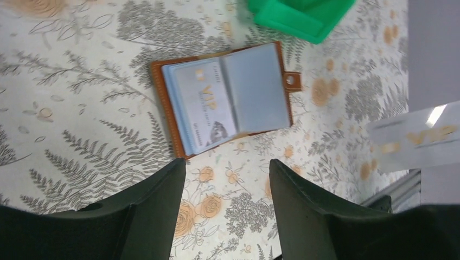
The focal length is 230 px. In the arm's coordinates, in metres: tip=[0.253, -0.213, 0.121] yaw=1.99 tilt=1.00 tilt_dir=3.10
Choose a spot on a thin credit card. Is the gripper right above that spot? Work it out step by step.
Thin credit card: at (197, 75)
Where the gripper would land: (166, 148)
Error right in the picture ≈ 0.027 m
Error up in the picture ≈ 0.076 m
Picture right, in the arm's axes = (cos(yaw), sin(yaw)) = (cos(1.99), sin(1.99)) = (-0.407, 0.913)
Picture up, in the arm's axes = (-sin(yaw), cos(yaw)) = (-0.913, -0.407)
Move = error right × picture right + error up × picture up = 0.027 × (-0.407, 0.913) + 0.076 × (-0.913, -0.407) = (-0.080, -0.006) m
Goal = tip + move = (0.253, -0.213) + (-0.080, -0.006) = (0.173, -0.219) m
Length of the move = √((-0.080)² + (-0.006)²) = 0.080 m
Lined up (within 0.02 m)? 0.080 ≥ 0.02, so no
